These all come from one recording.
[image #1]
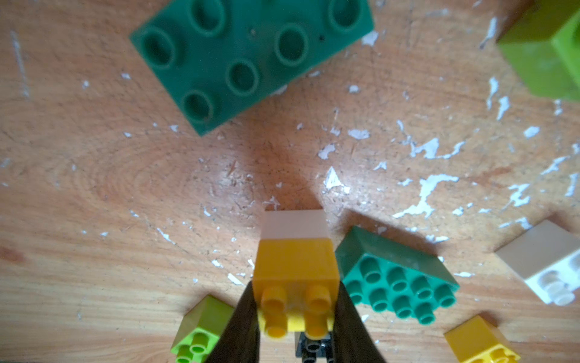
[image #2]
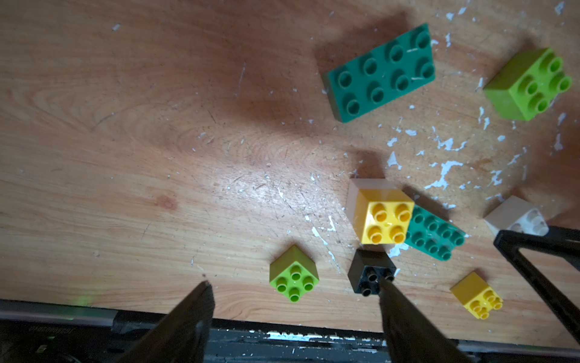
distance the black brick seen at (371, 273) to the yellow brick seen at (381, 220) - 66 mm
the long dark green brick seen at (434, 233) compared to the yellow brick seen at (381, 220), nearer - the yellow brick
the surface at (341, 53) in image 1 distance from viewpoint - 77 mm
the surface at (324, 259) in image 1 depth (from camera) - 80 mm
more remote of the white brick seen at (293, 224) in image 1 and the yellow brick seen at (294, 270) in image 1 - the white brick
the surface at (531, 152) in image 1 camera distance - 98 mm
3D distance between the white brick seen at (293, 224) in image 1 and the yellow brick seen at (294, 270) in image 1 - 24 mm
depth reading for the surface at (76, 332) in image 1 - 146 mm
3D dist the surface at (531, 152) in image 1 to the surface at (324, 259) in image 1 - 112 mm
